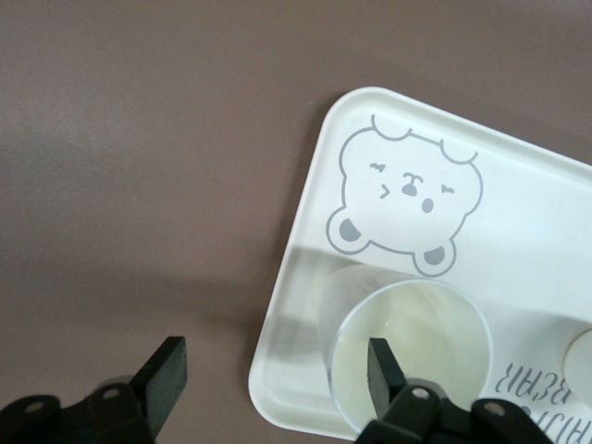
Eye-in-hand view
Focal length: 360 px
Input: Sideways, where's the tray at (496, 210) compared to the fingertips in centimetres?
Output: It's 15cm right.
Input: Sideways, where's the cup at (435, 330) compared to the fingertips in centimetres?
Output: It's 9cm right.
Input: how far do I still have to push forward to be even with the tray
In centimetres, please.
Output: 9cm ahead.
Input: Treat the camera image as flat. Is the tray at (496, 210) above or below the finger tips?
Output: The tray at (496, 210) appears above the finger tips in the camera image.
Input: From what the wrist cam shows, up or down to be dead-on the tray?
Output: It's up.
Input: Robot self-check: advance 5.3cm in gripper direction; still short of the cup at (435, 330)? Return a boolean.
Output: False
